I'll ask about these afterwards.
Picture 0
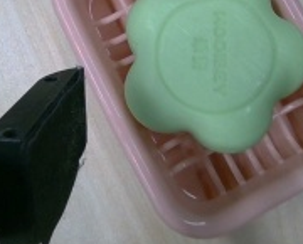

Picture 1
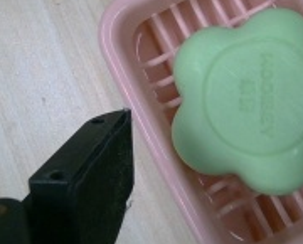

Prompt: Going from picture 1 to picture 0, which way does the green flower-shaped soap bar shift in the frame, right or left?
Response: left

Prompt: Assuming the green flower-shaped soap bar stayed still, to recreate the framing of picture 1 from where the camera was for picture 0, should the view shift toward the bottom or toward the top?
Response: toward the top

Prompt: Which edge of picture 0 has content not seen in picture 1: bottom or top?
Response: bottom

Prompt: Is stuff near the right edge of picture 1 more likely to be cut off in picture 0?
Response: no

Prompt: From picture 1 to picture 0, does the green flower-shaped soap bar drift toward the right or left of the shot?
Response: left

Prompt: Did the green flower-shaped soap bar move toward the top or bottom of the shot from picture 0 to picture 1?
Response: bottom

